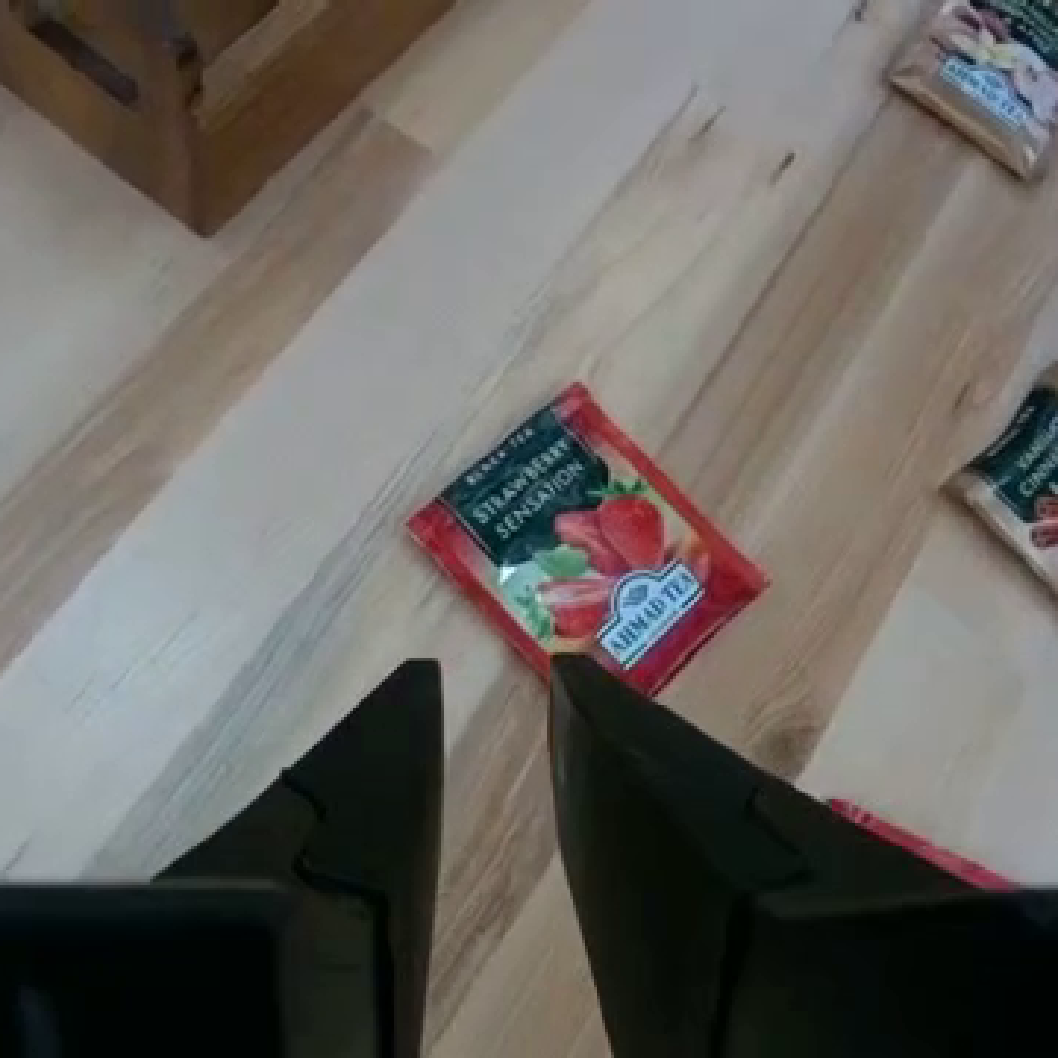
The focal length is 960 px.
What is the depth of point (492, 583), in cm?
24.3
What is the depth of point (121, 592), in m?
0.232
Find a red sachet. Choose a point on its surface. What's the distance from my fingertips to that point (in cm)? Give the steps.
Where the fingertips would meet: pixel (502, 704), depth: about 11.0 cm
Red sachet: pixel (562, 530), depth: about 25.0 cm
Forward = object depth - fingertip depth = 25.0 - 11.0 = 14.0 cm
Right of the fingertips: about 2.9 cm
Down from the fingertips: about -2.1 cm
Straight-line distance = sqrt(forward^2 + right^2 + down^2) = sqrt(14.0^2 + 2.9^2 + (-2.1)^2) = 14.5 cm
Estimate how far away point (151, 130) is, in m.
0.235
